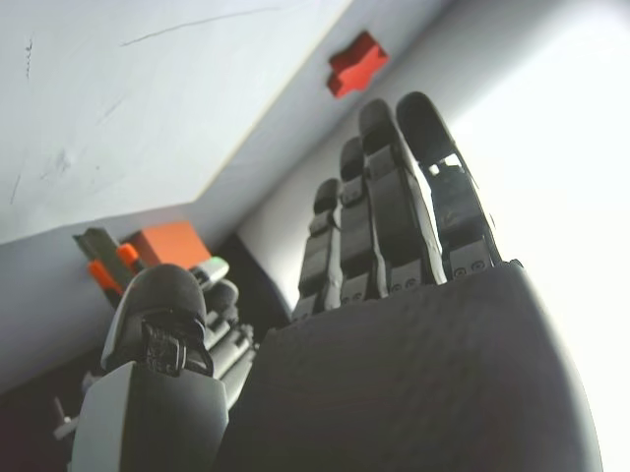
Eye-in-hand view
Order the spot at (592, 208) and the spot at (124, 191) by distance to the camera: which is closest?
the spot at (124, 191)
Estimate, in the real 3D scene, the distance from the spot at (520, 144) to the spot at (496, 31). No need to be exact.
5 inches
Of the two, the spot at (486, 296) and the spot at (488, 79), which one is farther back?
the spot at (488, 79)
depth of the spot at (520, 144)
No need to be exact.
13 inches
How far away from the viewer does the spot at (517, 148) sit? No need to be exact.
13 inches
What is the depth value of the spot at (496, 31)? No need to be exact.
13 inches
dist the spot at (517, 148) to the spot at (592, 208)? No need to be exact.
4 inches
